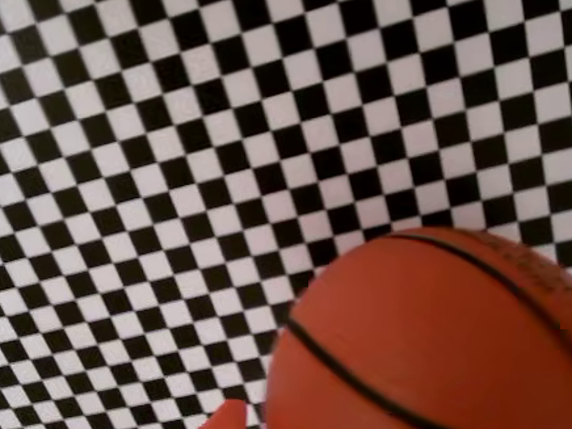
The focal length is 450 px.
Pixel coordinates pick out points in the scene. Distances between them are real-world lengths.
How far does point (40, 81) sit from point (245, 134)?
0.155 feet

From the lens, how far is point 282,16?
0.304 ft

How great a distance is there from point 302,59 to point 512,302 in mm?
62

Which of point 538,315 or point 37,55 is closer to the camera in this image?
point 538,315

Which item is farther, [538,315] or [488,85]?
[488,85]

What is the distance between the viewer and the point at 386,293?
0.071 metres

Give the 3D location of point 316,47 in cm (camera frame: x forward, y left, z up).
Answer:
(9.4, -0.6, 3.5)

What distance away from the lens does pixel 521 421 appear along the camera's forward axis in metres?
0.057

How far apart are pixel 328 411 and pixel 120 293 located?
73 mm

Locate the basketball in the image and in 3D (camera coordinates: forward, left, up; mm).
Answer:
(453, 371), at (61, -22, -21)

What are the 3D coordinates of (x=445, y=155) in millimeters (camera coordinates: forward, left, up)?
(100, -36, 13)

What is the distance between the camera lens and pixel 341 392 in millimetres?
67

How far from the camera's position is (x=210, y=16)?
0.309ft

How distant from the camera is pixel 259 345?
0.122 m

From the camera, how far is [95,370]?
13.1cm

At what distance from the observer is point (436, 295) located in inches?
2.65

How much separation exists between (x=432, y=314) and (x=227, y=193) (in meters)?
0.058

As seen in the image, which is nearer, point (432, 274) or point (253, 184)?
point (432, 274)
